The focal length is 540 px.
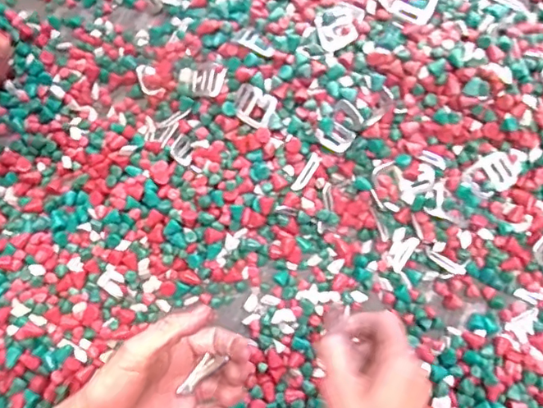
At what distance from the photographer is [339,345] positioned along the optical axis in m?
0.343

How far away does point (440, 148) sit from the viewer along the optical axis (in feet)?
1.620

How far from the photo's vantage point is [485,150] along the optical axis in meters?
0.496

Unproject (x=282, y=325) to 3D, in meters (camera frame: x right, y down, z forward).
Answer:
(0.010, 0.111, 0.493)

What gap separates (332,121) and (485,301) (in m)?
0.219

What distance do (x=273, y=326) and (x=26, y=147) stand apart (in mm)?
308

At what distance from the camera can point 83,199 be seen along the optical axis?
525 millimetres

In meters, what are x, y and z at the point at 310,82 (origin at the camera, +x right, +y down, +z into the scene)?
(0.037, -0.115, 0.508)

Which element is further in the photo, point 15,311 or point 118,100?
point 118,100

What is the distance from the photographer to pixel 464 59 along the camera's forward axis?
0.487m

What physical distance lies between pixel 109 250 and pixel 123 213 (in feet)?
0.124

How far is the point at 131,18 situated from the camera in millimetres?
602

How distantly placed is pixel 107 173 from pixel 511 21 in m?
0.411

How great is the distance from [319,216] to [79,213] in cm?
23.3

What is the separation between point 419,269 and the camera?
1.659ft

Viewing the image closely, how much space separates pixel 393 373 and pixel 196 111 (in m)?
0.329

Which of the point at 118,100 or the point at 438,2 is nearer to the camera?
the point at 438,2

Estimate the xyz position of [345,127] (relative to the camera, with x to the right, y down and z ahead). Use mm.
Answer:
(68, -70, 496)

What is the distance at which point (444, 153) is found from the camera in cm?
49.6

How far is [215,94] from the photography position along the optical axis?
0.527 meters
